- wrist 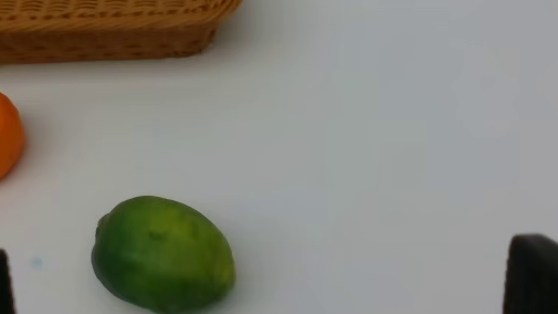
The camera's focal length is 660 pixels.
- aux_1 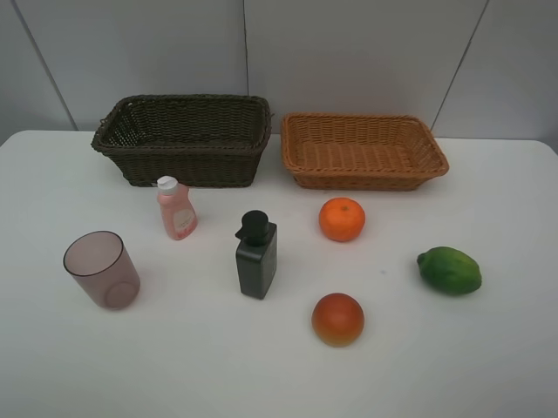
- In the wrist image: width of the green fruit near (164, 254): 8 centimetres.
